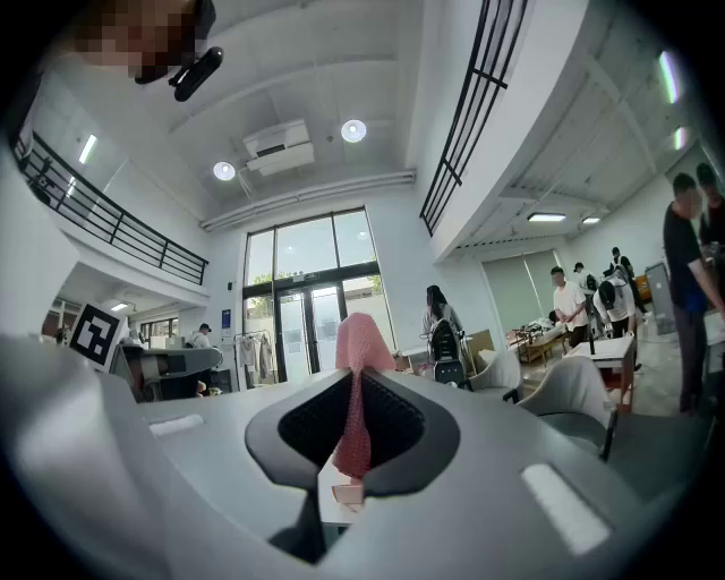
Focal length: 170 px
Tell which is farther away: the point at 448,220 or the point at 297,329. the point at 297,329
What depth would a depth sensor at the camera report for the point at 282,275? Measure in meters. 3.92 m
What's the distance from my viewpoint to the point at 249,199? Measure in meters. 3.96 m
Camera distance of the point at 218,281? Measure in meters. 3.70 m
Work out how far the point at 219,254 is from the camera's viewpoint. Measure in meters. 3.94 m
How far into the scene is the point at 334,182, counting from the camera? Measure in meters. 3.70 m
